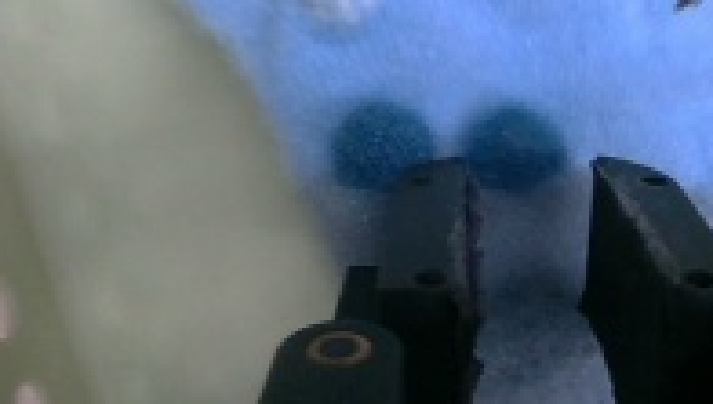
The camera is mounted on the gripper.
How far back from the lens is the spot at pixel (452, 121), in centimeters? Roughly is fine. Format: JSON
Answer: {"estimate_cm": 11}
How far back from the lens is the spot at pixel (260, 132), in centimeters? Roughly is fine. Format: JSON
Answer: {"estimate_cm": 13}
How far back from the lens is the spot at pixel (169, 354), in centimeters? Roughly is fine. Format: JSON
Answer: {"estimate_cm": 14}
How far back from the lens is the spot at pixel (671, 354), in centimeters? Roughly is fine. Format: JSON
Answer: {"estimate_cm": 6}
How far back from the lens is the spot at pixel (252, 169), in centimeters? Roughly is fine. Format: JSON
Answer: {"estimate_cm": 13}
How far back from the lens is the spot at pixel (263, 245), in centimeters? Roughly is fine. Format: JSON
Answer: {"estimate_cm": 13}
